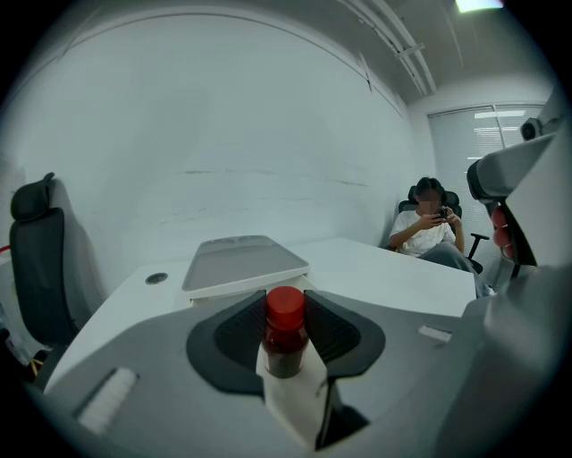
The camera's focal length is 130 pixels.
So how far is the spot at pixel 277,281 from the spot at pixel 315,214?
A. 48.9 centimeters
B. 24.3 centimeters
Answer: A
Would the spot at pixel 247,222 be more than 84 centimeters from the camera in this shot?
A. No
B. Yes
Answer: A
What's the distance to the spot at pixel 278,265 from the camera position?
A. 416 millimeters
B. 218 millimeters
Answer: B
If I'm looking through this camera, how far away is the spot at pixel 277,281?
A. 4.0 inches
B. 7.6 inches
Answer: B
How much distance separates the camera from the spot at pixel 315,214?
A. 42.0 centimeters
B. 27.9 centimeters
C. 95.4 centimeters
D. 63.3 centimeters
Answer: D
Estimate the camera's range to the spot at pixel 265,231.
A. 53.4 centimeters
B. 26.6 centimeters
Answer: A
